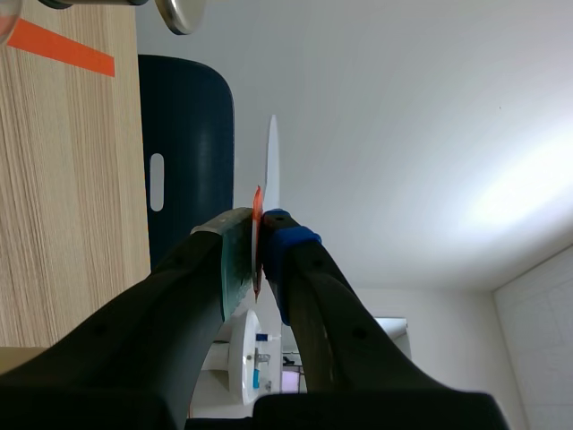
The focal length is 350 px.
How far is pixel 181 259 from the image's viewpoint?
8.7 centimetres

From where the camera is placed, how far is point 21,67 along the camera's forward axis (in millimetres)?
251

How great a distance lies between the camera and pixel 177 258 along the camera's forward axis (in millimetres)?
87

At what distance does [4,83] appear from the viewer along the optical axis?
0.238 meters
